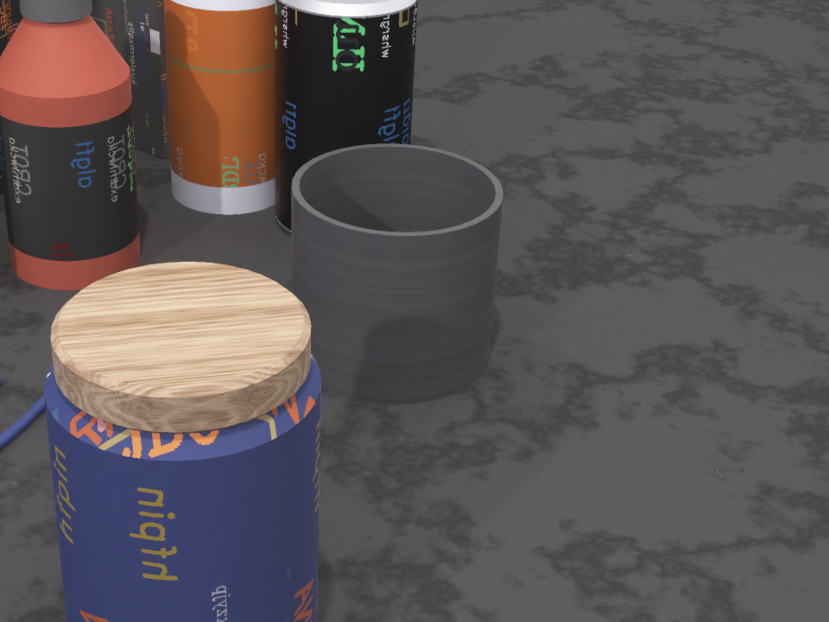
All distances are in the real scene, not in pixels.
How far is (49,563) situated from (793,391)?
31.2 cm

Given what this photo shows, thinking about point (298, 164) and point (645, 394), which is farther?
point (298, 164)

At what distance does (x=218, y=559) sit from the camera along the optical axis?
15.90 inches

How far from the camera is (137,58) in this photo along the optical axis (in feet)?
2.499

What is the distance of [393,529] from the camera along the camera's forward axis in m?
0.520

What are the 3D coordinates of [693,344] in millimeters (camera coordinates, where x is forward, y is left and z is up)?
(641, -124, -15)

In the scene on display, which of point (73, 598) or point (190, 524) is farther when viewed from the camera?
point (73, 598)

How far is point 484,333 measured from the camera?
601 millimetres

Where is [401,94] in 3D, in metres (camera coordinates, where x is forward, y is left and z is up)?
(0.675, 0.006, 0.101)

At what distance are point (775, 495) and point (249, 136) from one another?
12.32 inches

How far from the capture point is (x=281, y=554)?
418 millimetres

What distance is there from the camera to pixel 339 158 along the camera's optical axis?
24.19 inches

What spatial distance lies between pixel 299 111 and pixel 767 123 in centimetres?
32.9

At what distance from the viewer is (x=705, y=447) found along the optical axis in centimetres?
57.4

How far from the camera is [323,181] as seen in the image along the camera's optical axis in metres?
0.613

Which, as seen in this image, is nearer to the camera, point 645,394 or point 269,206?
point 645,394

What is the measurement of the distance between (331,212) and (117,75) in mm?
110

